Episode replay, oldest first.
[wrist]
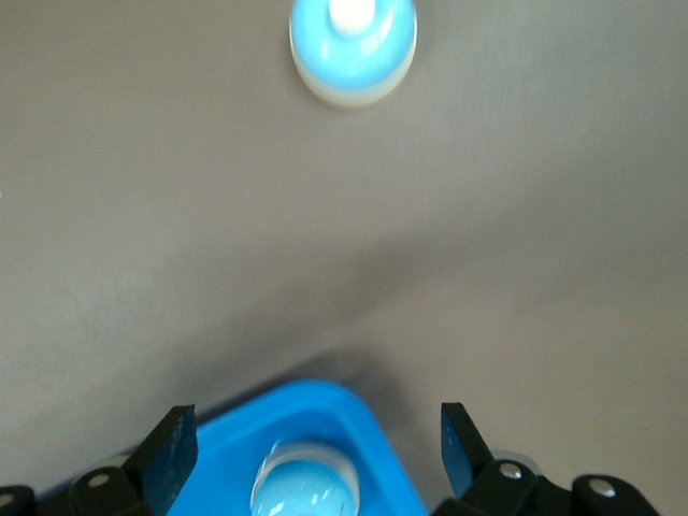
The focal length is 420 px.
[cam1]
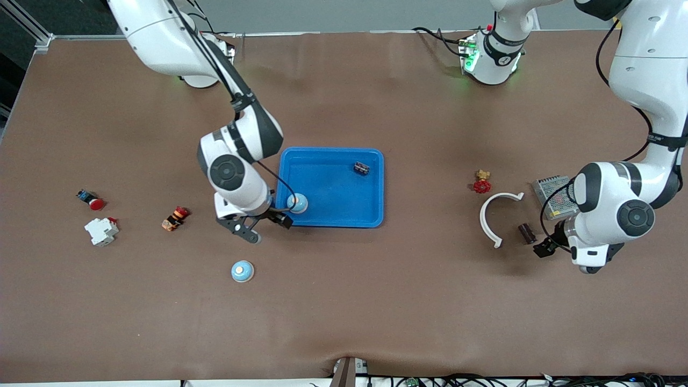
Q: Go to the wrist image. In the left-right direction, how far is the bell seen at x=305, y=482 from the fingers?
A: 1.0 centimeters left, more or less.
